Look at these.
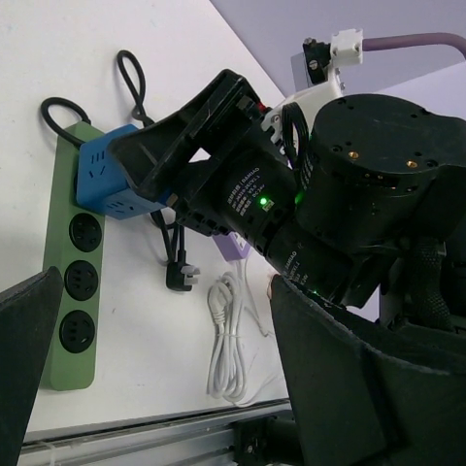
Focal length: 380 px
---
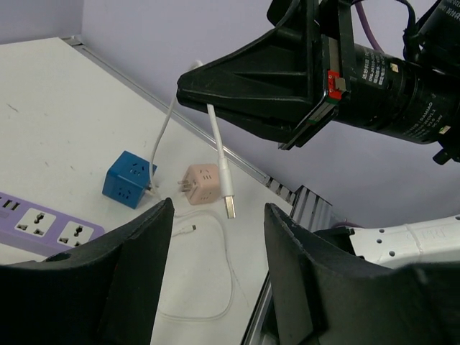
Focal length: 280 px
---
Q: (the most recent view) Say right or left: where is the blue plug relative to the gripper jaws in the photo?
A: Left
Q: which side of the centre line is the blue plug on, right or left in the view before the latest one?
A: Left
